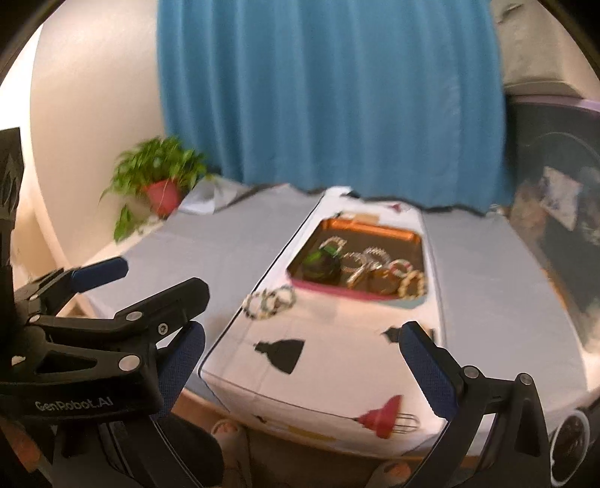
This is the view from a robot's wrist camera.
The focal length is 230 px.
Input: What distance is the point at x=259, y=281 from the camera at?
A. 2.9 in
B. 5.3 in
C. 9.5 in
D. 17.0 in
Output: D
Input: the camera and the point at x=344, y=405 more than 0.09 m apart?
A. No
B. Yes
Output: B
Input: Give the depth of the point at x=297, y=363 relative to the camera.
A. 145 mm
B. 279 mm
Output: B
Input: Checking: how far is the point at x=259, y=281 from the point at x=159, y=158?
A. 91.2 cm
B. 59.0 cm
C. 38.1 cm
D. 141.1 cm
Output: B
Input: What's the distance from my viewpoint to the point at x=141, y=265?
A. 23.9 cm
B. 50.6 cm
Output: B
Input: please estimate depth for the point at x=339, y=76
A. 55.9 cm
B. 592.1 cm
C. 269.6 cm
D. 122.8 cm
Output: A
